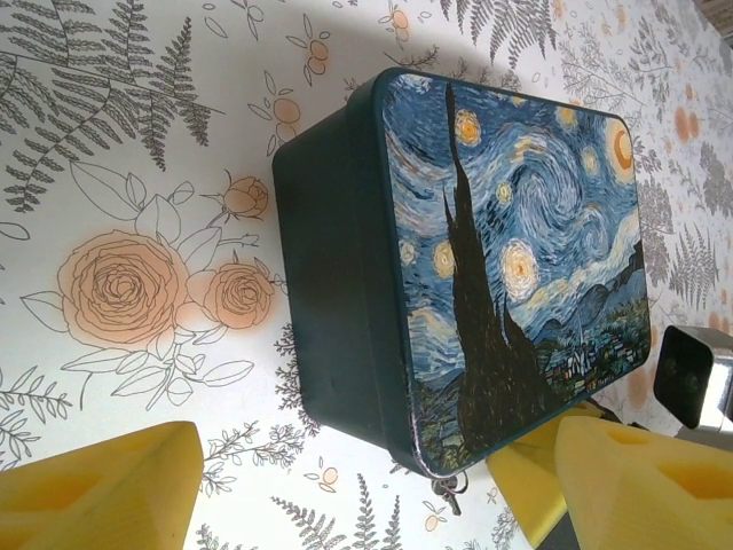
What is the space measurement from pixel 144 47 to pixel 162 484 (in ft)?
0.503

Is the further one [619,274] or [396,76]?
[619,274]

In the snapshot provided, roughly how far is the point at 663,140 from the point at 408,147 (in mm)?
447

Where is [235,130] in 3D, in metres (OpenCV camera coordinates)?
(-0.055, -0.059, 0.181)

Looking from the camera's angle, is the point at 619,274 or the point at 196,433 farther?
the point at 619,274

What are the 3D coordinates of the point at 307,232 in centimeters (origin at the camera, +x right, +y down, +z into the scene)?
(-2.4, -1.6, 16.9)

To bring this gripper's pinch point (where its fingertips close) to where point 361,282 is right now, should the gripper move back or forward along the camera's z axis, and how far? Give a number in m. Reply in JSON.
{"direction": "forward", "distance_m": 0.048}

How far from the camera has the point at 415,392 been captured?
5.12 inches

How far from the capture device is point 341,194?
0.479ft

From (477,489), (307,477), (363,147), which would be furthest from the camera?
(477,489)

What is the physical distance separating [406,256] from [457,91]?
0.061 meters

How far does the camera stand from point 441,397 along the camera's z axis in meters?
0.137

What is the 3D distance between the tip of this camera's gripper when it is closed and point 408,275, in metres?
0.052

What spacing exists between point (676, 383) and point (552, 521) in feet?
0.331

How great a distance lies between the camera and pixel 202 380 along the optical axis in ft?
0.549

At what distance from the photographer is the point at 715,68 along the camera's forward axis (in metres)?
0.577

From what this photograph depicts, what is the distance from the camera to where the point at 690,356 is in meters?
0.213

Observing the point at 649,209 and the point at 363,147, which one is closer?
the point at 363,147

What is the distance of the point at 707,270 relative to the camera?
1.688 ft

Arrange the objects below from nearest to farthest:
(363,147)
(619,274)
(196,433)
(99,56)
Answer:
(196,433), (363,147), (99,56), (619,274)

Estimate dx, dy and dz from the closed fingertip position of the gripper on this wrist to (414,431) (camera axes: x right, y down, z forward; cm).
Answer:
(1.1, 1.1, 3.6)

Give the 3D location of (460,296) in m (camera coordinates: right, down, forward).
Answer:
(0.029, 0.007, 0.145)

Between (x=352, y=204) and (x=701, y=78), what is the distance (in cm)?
61.6

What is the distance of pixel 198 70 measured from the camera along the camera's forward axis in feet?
0.567

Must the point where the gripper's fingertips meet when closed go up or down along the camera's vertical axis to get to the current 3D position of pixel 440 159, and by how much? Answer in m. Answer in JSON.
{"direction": "up", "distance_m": 0.071}

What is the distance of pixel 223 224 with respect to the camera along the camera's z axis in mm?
176

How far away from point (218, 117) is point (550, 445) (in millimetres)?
199
